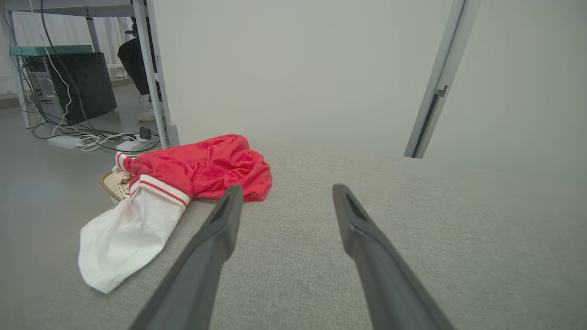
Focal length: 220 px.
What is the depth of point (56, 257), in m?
0.222
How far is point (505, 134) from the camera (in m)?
0.699
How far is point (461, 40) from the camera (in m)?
0.625
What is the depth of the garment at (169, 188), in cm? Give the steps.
True size ≈ 25.0 cm
Edges: (80, 242), (247, 142)
Apparent size = √((247 - 80)² + (242 - 142)²) = 195 px
Depth = focal length · true size / apparent size = 220 · 25.0 / 195 = 28.2 cm
